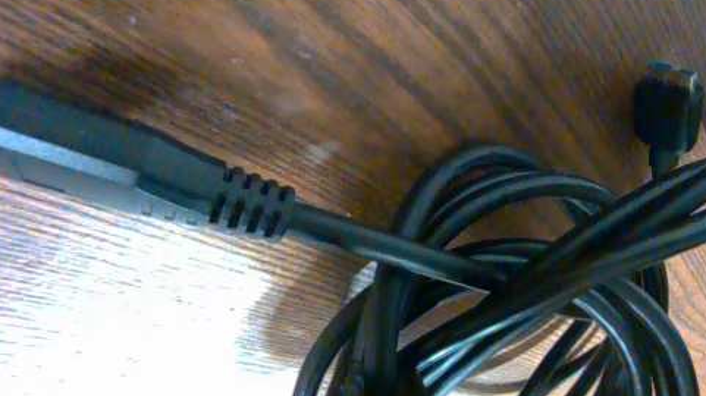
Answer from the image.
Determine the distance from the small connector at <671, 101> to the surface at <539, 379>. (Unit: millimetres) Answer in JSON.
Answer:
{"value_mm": 96}
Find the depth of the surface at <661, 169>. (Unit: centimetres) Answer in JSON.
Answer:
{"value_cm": 13.4}
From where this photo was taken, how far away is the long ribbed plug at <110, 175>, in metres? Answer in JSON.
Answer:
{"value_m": 0.070}
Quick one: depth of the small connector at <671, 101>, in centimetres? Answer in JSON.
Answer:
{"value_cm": 11.9}
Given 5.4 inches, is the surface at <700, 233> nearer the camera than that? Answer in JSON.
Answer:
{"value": true}
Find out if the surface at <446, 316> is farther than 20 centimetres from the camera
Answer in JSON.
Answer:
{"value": false}
